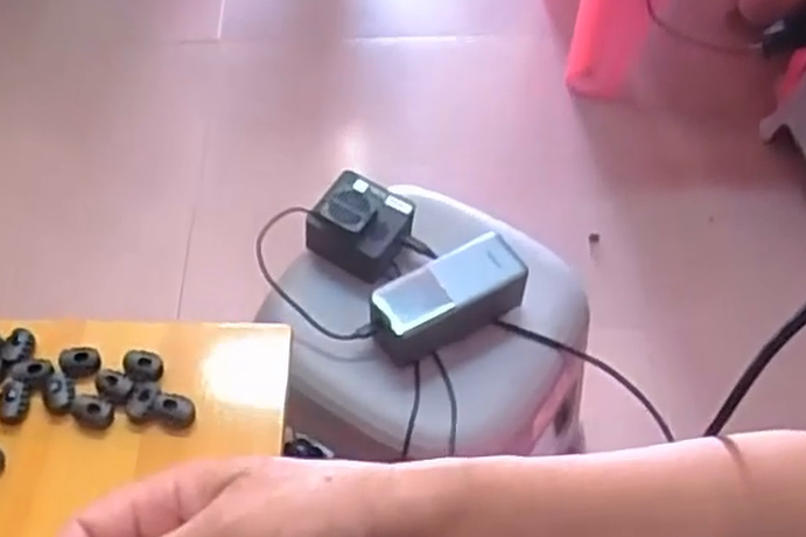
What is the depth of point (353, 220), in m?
0.73
